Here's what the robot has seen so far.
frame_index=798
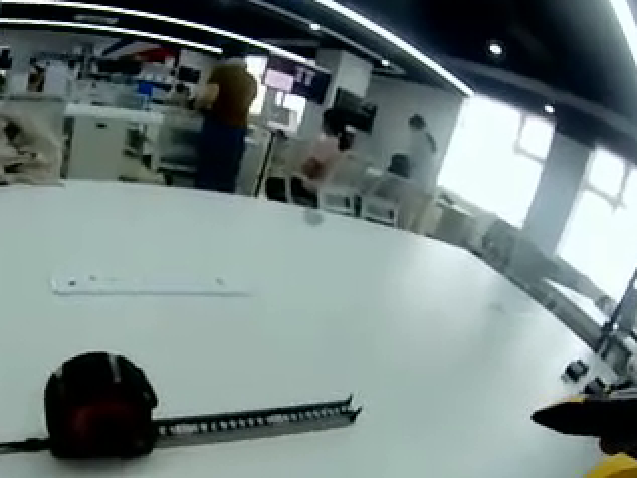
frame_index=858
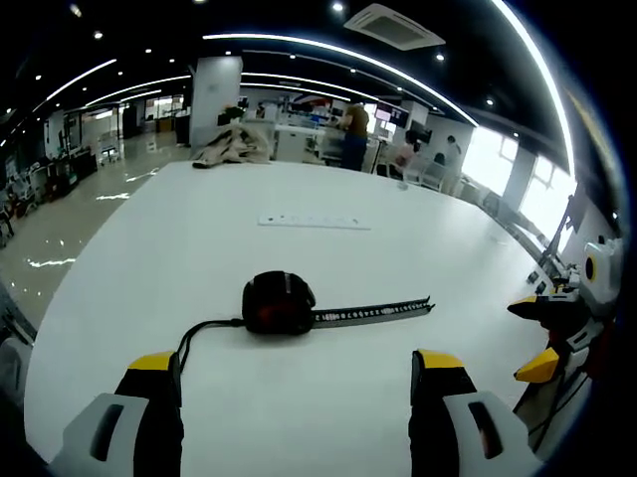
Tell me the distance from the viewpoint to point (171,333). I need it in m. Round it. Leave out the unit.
0.2
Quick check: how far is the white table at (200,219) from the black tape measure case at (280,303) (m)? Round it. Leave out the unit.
0.3
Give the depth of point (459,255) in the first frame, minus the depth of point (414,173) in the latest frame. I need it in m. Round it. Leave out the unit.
-0.9
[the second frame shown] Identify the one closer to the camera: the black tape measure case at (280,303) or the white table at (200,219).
black tape measure case
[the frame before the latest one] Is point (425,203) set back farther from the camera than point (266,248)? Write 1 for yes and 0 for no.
1
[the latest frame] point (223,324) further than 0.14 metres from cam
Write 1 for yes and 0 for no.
1
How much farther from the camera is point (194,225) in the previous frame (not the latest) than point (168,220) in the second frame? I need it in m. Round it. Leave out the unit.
0.5
